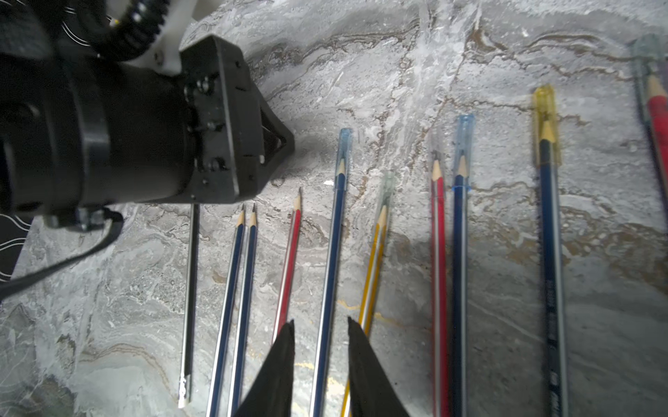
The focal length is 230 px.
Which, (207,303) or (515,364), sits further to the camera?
(207,303)

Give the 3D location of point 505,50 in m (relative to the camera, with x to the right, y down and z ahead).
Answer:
(0.124, -0.097, 0.159)

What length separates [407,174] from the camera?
0.16 m

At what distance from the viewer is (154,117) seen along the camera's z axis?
0.324 ft

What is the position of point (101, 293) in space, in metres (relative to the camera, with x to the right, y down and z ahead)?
(-0.247, 0.093, 0.259)

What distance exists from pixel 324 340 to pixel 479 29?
0.23 metres

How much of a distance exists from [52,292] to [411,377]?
431 millimetres

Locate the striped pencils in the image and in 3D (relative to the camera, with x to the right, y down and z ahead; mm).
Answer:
(460, 252), at (79, 26, 135)

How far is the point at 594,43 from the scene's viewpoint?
0.453 feet

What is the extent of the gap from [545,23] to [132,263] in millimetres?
404

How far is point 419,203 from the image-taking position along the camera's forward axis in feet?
0.51

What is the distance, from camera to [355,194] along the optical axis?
17.3 centimetres

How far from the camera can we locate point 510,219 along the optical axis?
13.2 centimetres

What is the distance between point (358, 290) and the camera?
0.506 ft

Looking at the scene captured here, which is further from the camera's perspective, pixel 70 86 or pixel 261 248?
pixel 261 248

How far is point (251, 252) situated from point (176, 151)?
0.342ft

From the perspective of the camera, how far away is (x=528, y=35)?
15.5 cm

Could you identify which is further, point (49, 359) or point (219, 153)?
point (49, 359)
